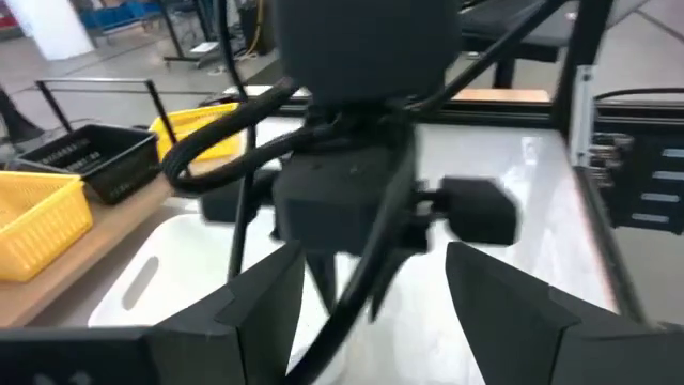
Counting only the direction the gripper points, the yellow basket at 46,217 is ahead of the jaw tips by 0.23 meters.
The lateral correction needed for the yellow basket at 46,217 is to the left.
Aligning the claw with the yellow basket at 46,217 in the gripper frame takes 0.32 meters left and 0.09 meters down.
